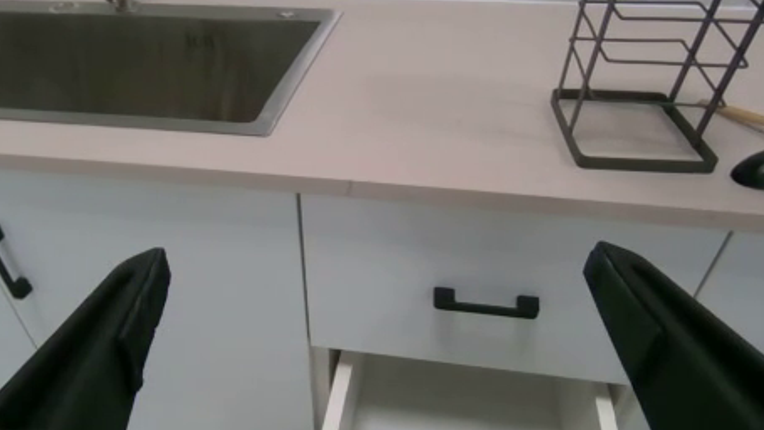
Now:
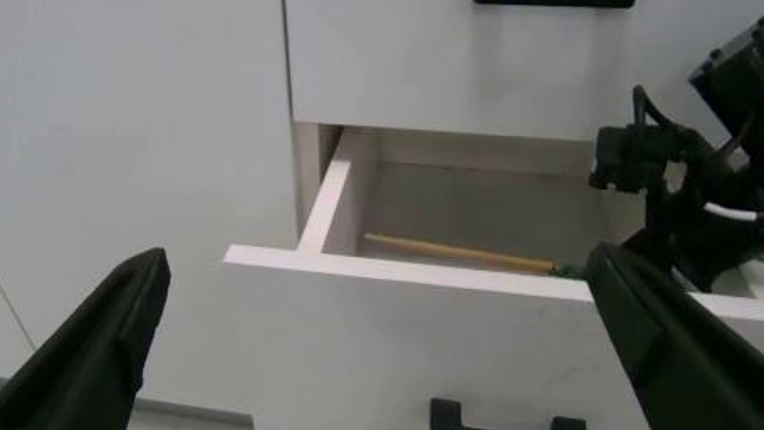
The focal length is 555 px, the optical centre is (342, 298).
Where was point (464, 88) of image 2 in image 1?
[431, 344]
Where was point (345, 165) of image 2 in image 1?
[348, 368]
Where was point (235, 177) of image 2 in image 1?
[267, 375]
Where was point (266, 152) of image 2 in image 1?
[290, 364]
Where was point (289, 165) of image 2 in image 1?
[307, 372]
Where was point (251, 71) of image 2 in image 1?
[282, 323]
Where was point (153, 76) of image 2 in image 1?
[211, 319]
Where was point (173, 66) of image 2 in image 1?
[226, 315]
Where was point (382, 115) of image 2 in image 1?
[374, 353]
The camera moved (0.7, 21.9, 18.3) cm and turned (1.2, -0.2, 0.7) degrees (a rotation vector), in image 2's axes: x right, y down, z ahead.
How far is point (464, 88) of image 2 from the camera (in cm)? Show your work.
Match in image 1: (431, 344)
Lens distortion: small
With the camera's turn undone = (431, 344) rotated by (-1.2, 0.2, -0.7) degrees = (434, 355)
Shift in y = 355 - 88 = 267 px
Pixels from centre = 355 - 298 = 57 px
Depth = (focal length × move down - pixels from centre × move ahead) / shift = (555 × 21.9 - 57 × 18.3) / 267 = (12154.5 - 1043.1) / 267 = 11111.4 / 267 = 41.6 cm
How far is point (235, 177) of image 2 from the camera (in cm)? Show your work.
Match in image 1: (267, 375)
Lens distortion: small
With the camera's turn undone = (267, 375) rotated by (-1.2, 0.2, -0.7) degrees = (270, 388)
Shift in y = 388 - 177 = 211 px
Pixels from centre = 388 - 298 = 90 px
Depth = (focal length × move down - pixels from centre × move ahead) / shift = (555 × 21.9 - 90 × 18.3) / 211 = (12154.5 - 1647) / 211 = 10507.5 / 211 = 49.8 cm
